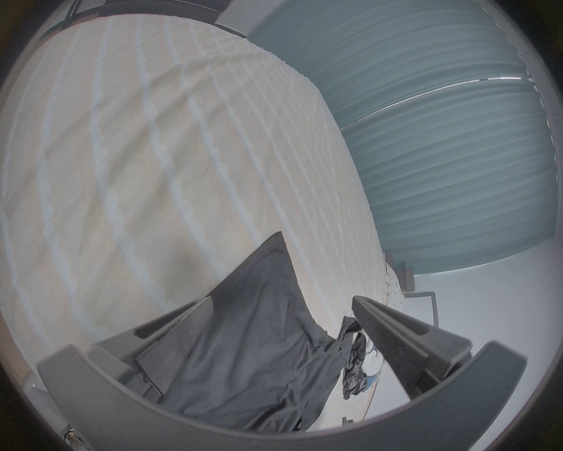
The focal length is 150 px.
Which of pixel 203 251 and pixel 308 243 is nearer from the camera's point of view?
pixel 203 251

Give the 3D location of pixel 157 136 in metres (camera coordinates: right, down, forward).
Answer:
(-0.155, -0.111, 0.140)

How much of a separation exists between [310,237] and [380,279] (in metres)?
0.885

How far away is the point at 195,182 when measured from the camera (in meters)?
0.176

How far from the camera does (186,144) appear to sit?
17.1 cm

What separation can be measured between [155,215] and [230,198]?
104 mm

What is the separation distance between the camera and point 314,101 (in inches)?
26.08

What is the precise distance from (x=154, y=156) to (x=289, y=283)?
0.269 meters

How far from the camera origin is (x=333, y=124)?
82.3 centimetres

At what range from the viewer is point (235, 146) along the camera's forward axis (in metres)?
0.235

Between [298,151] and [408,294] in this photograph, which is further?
[408,294]

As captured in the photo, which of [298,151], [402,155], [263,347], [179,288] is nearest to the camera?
[179,288]

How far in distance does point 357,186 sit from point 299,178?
65.0 cm

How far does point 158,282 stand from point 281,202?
0.775 feet

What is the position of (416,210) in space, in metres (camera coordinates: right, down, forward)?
(1.247, -0.132, 1.104)

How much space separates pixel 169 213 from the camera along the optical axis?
148 millimetres

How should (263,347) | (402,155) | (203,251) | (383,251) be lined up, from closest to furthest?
(203,251)
(263,347)
(402,155)
(383,251)

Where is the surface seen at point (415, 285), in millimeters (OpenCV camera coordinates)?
(1419, 638, 1207)

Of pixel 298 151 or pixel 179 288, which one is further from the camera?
pixel 298 151

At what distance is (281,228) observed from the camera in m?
0.280

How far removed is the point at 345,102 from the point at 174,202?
151.4 cm

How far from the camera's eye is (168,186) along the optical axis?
0.491ft

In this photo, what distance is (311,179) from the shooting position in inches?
16.07
